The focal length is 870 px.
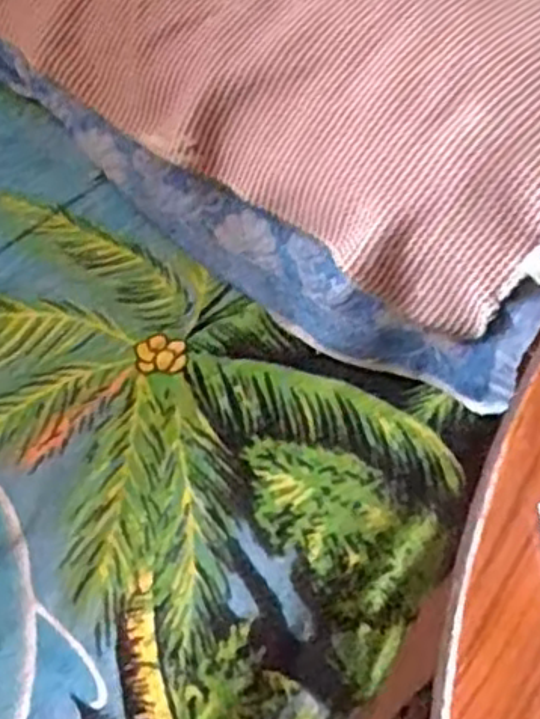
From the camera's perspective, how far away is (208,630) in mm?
568

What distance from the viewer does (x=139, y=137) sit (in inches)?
26.93

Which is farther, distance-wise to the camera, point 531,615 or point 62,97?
point 62,97

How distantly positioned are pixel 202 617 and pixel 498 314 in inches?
10.95

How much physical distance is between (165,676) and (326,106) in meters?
0.413

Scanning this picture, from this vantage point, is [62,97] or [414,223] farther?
[62,97]

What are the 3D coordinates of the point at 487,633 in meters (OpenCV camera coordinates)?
(0.075, 0.095, 0.307)

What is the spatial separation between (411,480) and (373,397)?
6.8 centimetres

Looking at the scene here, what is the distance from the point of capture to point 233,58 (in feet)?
2.159

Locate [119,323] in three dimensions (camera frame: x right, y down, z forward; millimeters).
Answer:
(-119, -29, 682)

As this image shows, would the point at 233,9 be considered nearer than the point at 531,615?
No

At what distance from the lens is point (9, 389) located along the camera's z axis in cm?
65.9

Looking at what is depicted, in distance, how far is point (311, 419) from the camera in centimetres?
64.6

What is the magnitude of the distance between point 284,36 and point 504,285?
257mm

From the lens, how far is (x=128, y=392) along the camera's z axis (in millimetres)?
656

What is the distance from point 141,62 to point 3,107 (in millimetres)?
162

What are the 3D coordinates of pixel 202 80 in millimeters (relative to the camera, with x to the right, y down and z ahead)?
(-52, -216, 664)

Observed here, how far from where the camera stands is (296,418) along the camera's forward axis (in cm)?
64.8

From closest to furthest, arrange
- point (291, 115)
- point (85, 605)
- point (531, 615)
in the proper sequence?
point (531, 615) → point (85, 605) → point (291, 115)

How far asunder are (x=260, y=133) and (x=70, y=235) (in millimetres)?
187

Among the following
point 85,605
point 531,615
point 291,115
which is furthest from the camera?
point 291,115

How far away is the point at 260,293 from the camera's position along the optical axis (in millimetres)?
695

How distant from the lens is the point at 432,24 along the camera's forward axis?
62.8 cm
